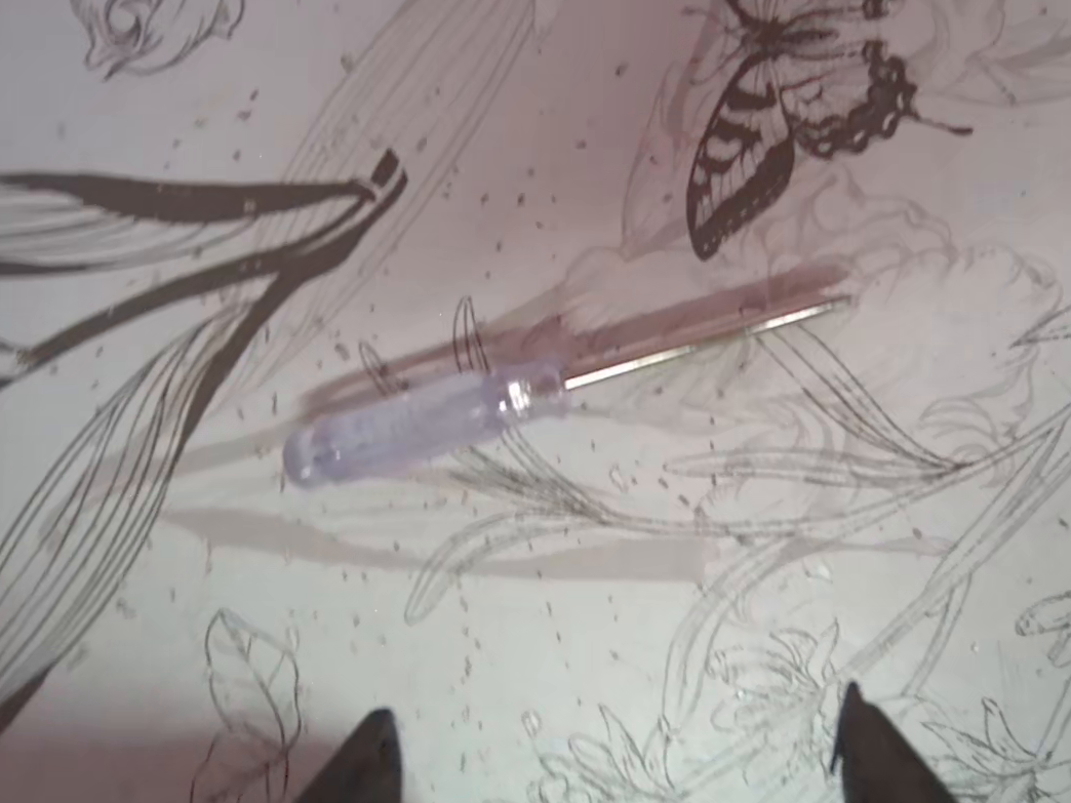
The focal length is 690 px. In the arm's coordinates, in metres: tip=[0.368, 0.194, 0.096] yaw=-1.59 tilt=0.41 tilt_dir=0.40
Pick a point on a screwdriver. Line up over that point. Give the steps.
Screwdriver: at (372, 439)
Spot straight below the gripper: (669, 530)
Gap right in the image ≈ -0.079 m
Gap up in the image ≈ 0.020 m
Image right, in the arm's axes = (cos(yaw), sin(yaw)) = (cos(-1.59), sin(-1.59)) = (-0.019, -1.000)
Image up, in the arm's axes = (-sin(yaw), cos(yaw)) = (1.000, -0.019)
Move = gap right · image right + gap up · image up = -0.079 · (-0.019, -1.000) + 0.020 · (1.000, -0.019) = (0.022, 0.079) m
Target = tip + move = (0.368, 0.194) + (0.022, 0.079) = (0.390, 0.273) m
Length of the move = √(0.022² + 0.079²) = 0.082 m
Lined up before moving (within 0.02 m)? 0.082 ≥ 0.02, so no
